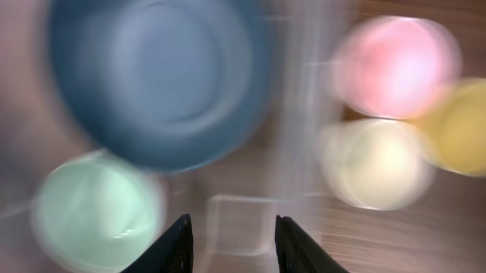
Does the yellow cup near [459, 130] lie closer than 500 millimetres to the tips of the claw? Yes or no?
Yes.
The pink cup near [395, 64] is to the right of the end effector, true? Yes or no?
Yes.
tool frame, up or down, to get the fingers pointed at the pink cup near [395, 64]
Up.
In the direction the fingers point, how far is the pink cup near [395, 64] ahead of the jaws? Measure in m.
0.144 metres.
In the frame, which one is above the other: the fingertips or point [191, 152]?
Point [191, 152].
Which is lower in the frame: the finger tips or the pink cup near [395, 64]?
The finger tips.
